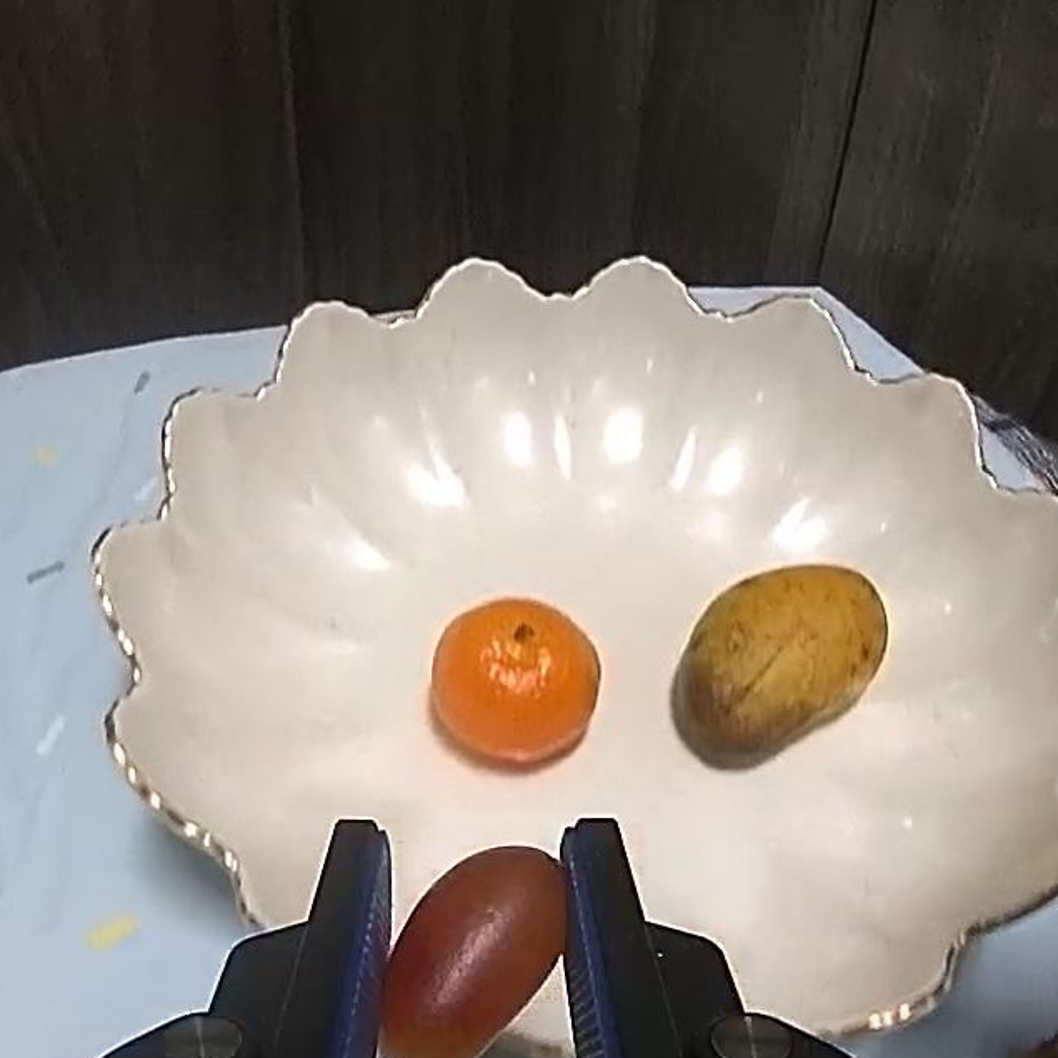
If you packed items into a bag while scanning the picture left to right, would the yellowish-brown oblong mango go in after the small orange tangerine at x=517, y=677?
=> yes
If image x increased to the left instead, would the x of the red oval fruit at x=469, y=958 minus the x of the yellowish-brown oblong mango be negative or positive?
=> positive
Does the yellowish-brown oblong mango need a smaller clear spot on the shelf than the red oval fruit at x=469, y=958 before the robot sets it down?
=> no
Would the yellowish-brown oblong mango take up more room on the table than the red oval fruit at x=469, y=958?
=> yes
Suppose a lens blur is added that grows stronger with distance from the camera. Which of the red oval fruit at x=469, y=958 or the yellowish-brown oblong mango would be less blurred?
=> the red oval fruit
